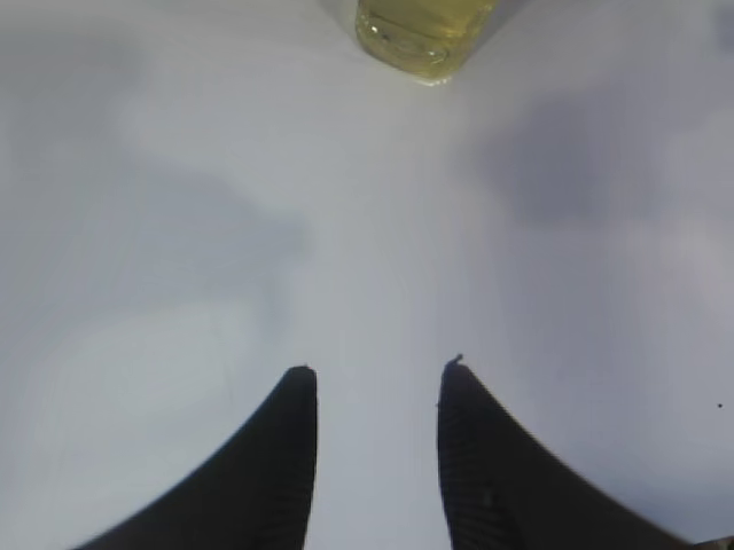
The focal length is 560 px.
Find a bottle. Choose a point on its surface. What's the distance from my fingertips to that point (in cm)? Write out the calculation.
Where the fingertips would meet: pixel (377, 404), depth ≈ 12.0 cm
Bottle: pixel (421, 37), depth ≈ 27.9 cm
Forward = object depth − fingertip depth = 27.9 − 12.0 = 15.9 cm
Right of the fingertips ≈ 2.4 cm
Down from the fingertips ≈ -14.0 cm
Distance = √(forward² + right² + down²) = √(15.9² + 2.4² + (-14.0)²) = 21.3 cm
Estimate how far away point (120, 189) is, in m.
0.289
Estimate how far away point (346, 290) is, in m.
0.294
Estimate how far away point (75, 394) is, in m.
0.283
